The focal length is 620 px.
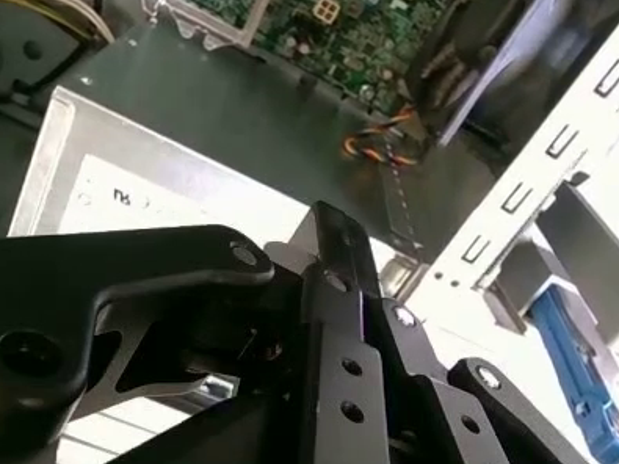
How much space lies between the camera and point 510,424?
10.5cm

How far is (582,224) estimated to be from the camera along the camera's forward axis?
1.102ft

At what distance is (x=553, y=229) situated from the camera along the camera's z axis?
35.8 centimetres

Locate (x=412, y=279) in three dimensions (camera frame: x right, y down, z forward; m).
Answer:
(0.037, 0.017, 0.224)

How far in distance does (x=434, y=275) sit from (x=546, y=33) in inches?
3.32

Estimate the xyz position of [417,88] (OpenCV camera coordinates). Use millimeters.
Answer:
(45, -59, 260)

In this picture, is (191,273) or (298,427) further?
(191,273)

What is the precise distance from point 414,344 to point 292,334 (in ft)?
0.082

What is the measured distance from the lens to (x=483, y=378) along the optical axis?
0.113 metres

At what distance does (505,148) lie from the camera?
0.683ft

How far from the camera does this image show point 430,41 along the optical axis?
278mm

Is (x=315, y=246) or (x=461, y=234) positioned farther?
(x=461, y=234)

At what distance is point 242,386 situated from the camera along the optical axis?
0.108 m

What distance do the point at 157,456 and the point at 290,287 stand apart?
0.053m

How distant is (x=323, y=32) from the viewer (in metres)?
0.328

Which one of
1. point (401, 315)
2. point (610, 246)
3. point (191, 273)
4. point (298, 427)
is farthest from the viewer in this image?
point (610, 246)

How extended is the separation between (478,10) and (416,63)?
44 mm

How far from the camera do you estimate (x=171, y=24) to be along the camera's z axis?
0.307 metres

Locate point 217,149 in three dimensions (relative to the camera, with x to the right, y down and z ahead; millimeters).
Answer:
(-33, -29, 222)

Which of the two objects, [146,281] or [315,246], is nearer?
[146,281]

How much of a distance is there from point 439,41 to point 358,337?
0.196 m

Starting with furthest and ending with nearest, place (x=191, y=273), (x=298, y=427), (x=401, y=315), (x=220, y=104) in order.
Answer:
(x=220, y=104), (x=401, y=315), (x=191, y=273), (x=298, y=427)

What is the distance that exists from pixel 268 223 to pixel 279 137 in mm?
54
